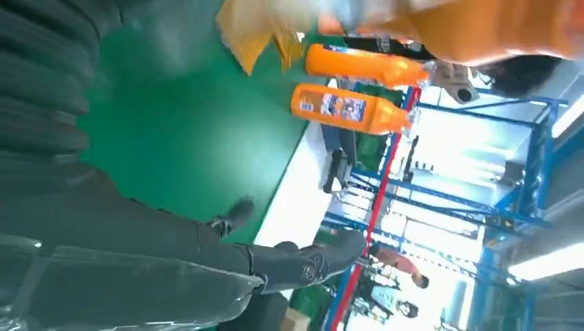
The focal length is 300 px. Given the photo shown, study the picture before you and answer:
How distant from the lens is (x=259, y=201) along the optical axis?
680 millimetres

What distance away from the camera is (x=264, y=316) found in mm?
671

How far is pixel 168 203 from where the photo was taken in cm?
42.5
